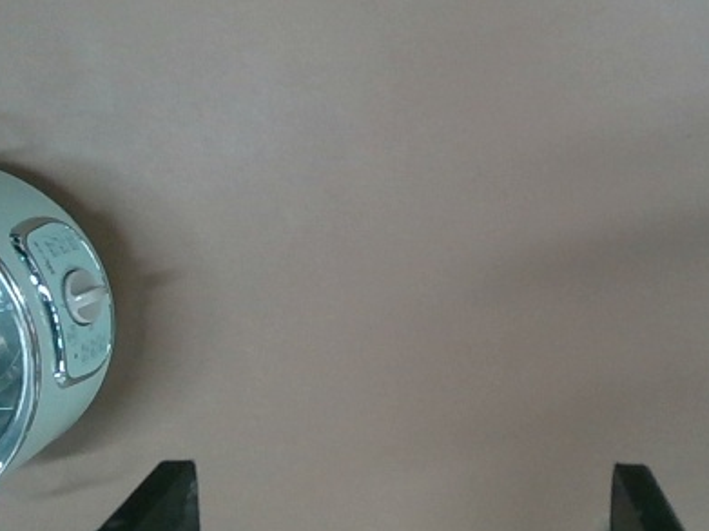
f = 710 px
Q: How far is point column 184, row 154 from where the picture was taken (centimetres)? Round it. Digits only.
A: 59
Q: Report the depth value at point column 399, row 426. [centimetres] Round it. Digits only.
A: 62
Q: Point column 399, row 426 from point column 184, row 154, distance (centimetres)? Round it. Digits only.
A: 29
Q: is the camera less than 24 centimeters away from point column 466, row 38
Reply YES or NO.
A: NO.
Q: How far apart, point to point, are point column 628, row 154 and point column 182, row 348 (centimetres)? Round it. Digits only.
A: 41
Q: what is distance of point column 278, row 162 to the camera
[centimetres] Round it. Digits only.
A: 59
